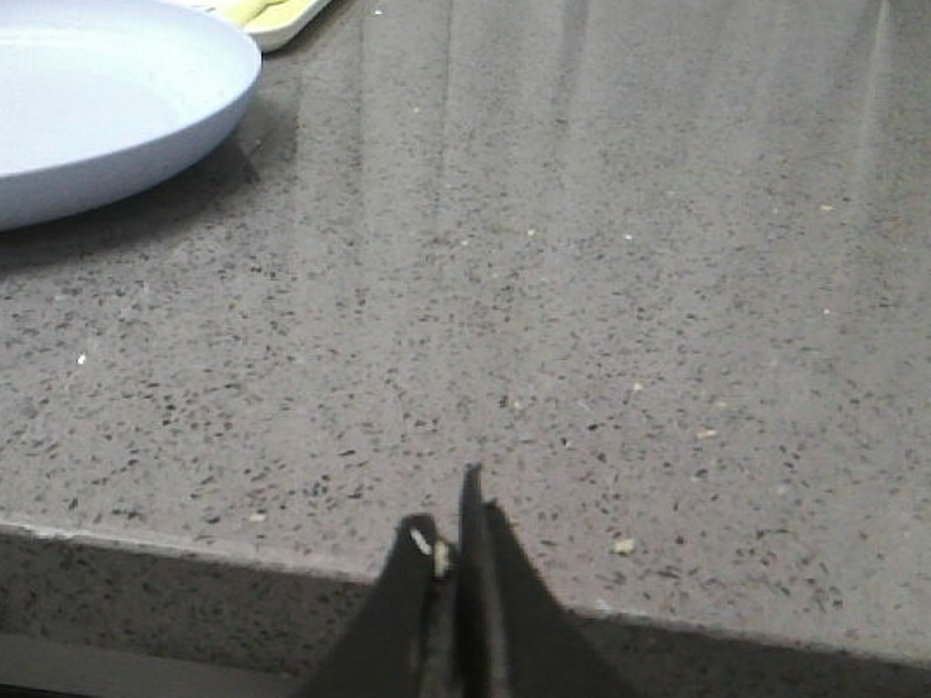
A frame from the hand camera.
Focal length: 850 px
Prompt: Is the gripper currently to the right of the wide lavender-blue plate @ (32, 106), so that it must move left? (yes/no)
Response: yes

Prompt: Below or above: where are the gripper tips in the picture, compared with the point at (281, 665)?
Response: above

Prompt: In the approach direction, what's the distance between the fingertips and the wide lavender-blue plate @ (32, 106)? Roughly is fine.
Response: approx. 27 centimeters

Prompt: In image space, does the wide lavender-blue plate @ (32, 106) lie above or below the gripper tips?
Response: above

